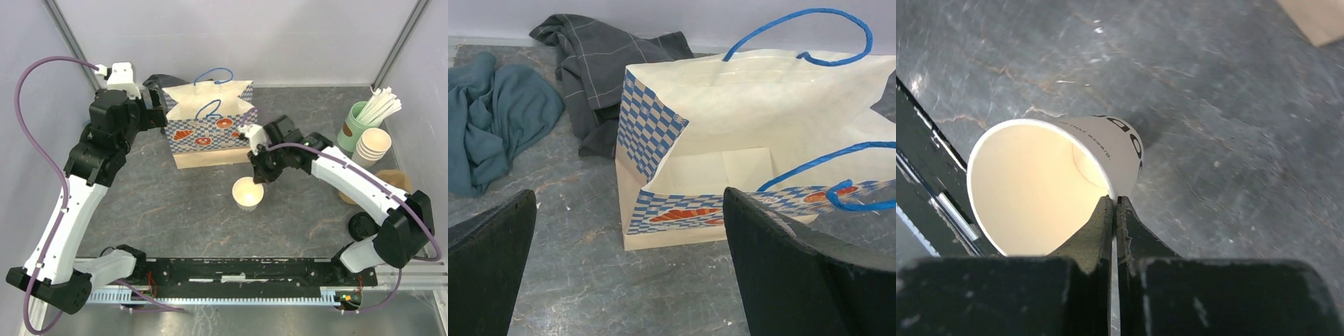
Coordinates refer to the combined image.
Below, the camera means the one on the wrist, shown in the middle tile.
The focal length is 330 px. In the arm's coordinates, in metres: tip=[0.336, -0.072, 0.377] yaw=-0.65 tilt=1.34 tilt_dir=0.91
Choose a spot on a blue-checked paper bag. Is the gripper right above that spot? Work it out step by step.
Blue-checked paper bag: at (760, 124)
Where the gripper would land: (613, 278)
Gap right in the image ≈ 0.195 m
Gap up in the image ≈ 0.186 m
Image right, in the arm's axes = (cos(yaw), sin(yaw)) = (cos(-0.65), sin(-0.65)) = (0.796, -0.605)
Image up, in the arm's axes = (-sin(yaw), cos(yaw)) = (0.605, 0.796)
Move = gap right · image right + gap up · image up = 0.195 · (0.796, -0.605) + 0.186 · (0.605, 0.796) = (0.268, 0.030) m
Goal = tip + move = (0.336, -0.072) + (0.268, 0.030) = (0.604, -0.042) m
Length of the move = √(0.268² + 0.030²) = 0.270 m
Lined up (within 0.02 m)? 0.270 ≥ 0.02, so no
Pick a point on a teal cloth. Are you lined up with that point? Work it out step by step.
Teal cloth: at (481, 118)
Where the gripper would land: (613, 278)
Gap right in the image ≈ -0.204 m
Gap up in the image ≈ 0.215 m
Image right, in the arm's axes = (cos(yaw), sin(yaw)) = (cos(-0.65), sin(-0.65)) = (0.796, -0.605)
Image up, in the arm's axes = (-sin(yaw), cos(yaw)) = (0.605, 0.796)
Move = gap right · image right + gap up · image up = -0.204 · (0.796, -0.605) + 0.215 · (0.605, 0.796) = (-0.032, 0.295) m
Goal = tip + move = (0.336, -0.072) + (-0.032, 0.295) = (0.304, 0.223) m
Length of the move = √((-0.032)² + 0.295²) = 0.297 m
Lined up (within 0.02 m)? 0.297 ≥ 0.02, so no
